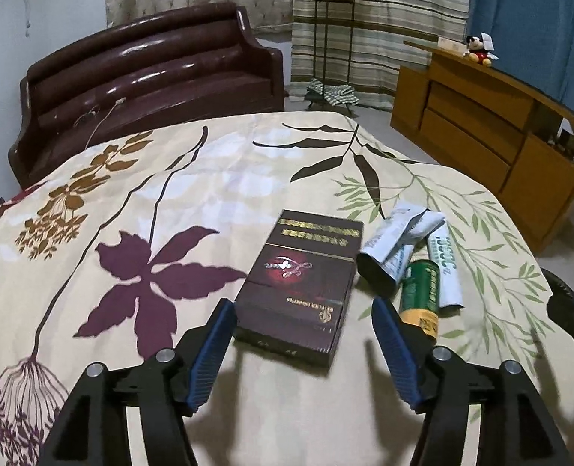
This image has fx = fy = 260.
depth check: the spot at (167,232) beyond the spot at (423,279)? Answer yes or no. Yes.
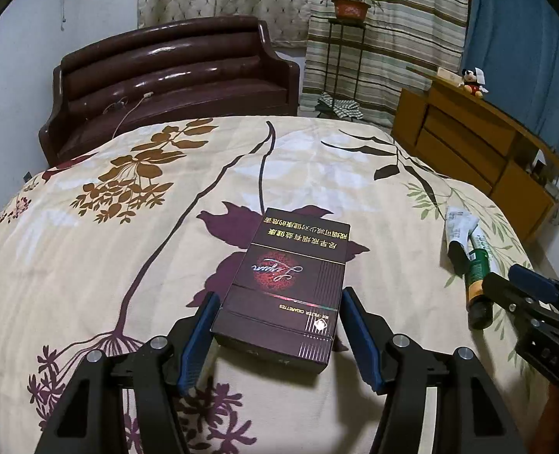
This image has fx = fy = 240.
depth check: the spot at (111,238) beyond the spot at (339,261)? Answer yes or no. Yes.
